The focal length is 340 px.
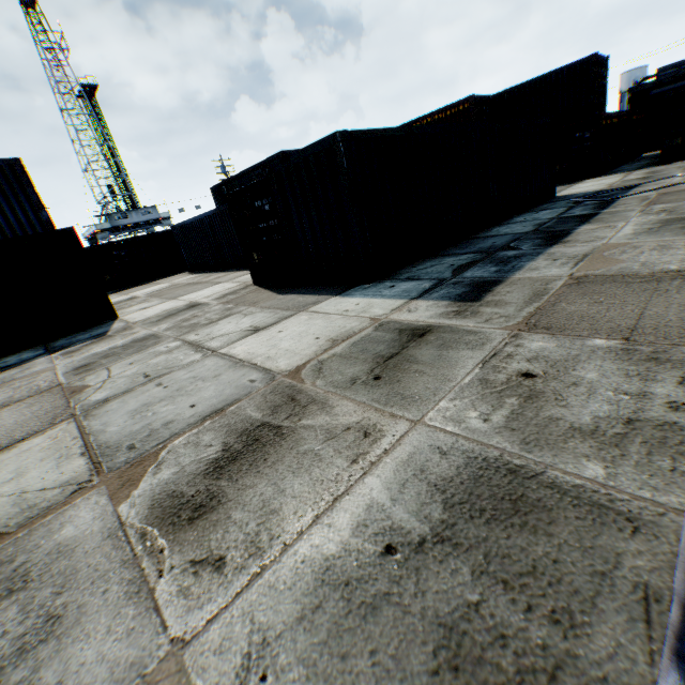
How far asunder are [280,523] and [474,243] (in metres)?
8.83

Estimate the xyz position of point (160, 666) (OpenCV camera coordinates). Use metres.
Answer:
(-0.83, 1.48, 1.56)

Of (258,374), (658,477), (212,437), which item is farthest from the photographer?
(258,374)

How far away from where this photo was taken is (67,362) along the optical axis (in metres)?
7.34

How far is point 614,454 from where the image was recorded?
6.71 feet

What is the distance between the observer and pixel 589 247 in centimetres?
623

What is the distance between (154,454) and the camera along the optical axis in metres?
3.21

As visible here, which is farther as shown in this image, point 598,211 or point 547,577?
point 598,211

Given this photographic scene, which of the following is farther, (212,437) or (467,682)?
(212,437)

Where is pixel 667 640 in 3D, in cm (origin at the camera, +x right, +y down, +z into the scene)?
(95, 87, 100)

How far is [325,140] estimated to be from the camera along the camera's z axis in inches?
267

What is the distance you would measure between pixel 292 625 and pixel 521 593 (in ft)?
3.42

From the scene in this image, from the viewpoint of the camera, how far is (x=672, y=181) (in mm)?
11062

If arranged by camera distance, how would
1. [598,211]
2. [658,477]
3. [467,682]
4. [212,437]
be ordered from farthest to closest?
[598,211] → [212,437] → [658,477] → [467,682]

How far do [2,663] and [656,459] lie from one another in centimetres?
365

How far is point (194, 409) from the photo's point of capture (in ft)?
12.7

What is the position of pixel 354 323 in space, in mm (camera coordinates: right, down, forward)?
(192, -292, 5340)

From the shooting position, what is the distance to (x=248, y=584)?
182 centimetres

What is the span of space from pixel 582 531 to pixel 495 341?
2.29 m

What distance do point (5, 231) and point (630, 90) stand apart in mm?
66949

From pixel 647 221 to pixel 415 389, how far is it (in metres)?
7.40

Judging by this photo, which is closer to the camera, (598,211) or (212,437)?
(212,437)

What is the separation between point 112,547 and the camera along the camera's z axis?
7.47 ft
